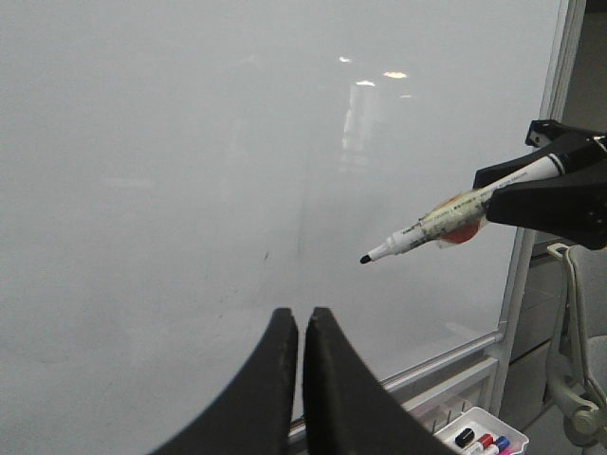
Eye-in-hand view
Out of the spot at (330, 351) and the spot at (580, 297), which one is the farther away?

the spot at (580, 297)

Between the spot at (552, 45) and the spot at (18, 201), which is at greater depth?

the spot at (552, 45)

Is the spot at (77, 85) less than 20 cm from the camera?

nope

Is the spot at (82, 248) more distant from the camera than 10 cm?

yep

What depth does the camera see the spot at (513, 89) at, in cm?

58.4 cm

